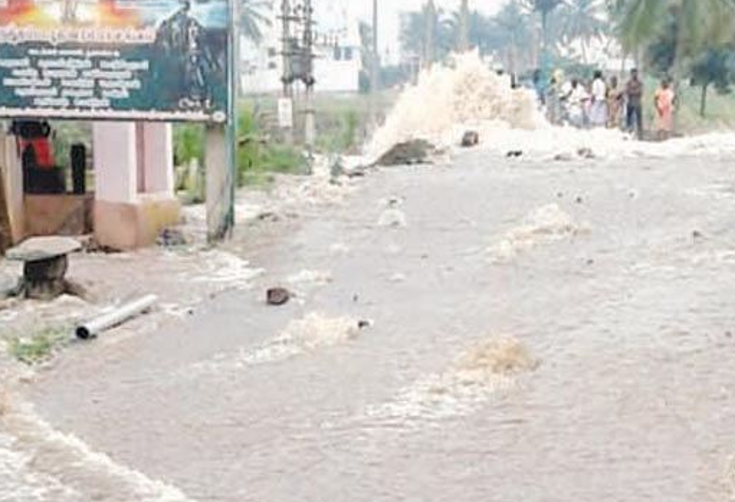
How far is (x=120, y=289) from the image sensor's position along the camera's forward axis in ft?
54.3

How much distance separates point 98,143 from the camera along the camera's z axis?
20182mm

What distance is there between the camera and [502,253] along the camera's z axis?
58.3 ft

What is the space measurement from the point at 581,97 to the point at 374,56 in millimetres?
30965

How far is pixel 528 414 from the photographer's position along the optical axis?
10.2 m

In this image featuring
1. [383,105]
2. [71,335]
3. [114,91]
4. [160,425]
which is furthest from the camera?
[383,105]

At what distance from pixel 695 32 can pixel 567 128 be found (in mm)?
8643

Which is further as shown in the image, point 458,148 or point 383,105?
point 383,105

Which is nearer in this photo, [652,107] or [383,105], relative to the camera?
[652,107]

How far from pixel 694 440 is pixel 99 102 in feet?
36.2

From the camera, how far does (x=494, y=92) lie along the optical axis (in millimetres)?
39725

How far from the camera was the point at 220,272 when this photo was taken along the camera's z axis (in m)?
17.8

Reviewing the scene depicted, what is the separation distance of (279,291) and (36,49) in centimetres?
547

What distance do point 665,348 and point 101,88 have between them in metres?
8.96

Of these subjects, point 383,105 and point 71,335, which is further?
point 383,105

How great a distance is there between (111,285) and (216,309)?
2.21 m

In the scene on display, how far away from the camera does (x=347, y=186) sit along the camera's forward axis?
27.3m

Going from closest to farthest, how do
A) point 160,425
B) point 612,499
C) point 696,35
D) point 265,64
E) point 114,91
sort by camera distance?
point 612,499, point 160,425, point 114,91, point 696,35, point 265,64

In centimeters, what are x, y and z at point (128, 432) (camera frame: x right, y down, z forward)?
(-140, 106, 1010)

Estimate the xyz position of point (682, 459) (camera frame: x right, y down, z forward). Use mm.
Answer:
(1647, 1090, 8961)

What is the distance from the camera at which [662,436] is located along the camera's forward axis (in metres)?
9.52

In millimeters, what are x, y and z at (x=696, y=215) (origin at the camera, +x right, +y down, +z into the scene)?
(3952, -432, 20623)

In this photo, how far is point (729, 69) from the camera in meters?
51.0
